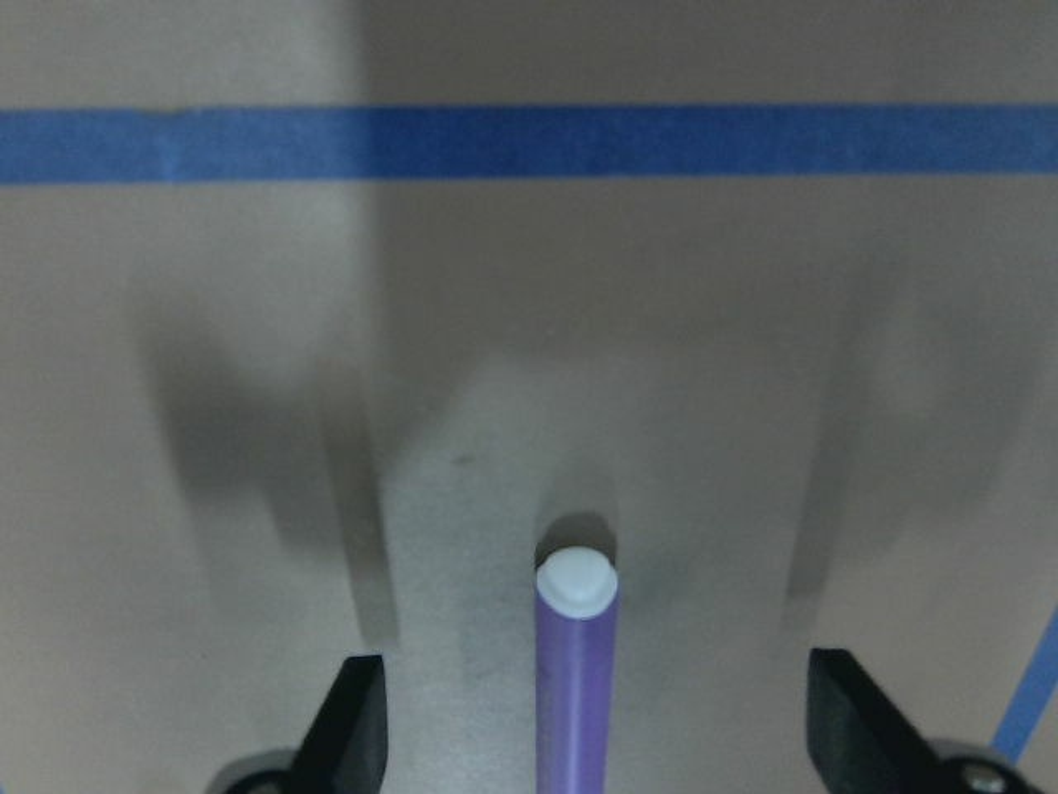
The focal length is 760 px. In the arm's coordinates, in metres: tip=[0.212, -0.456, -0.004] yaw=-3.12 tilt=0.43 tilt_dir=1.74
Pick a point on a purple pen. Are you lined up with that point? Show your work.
Purple pen: pixel (574, 578)
Going straight down, the gripper lands at: (592, 674)
Gap right in the image ≈ -0.005 m
Gap up in the image ≈ 0.030 m
Image right, in the arm's axes = (cos(yaw), sin(yaw)) = (cos(-3.12), sin(-3.12)) = (-1.000, -0.022)
Image up, in the arm's axes = (-sin(yaw), cos(yaw)) = (0.022, -1.000)
Move = gap right × image right + gap up × image up = -0.005 × (-1.000, -0.022) + 0.030 × (0.022, -1.000) = (0.006, -0.030) m
New position = tip + move = (0.212, -0.456) + (0.006, -0.030) = (0.218, -0.486) m
Length of the move = √(0.006² + (-0.030)²) = 0.031 m
Lined up (within 0.02 m)? 0.031 ≥ 0.02, so no
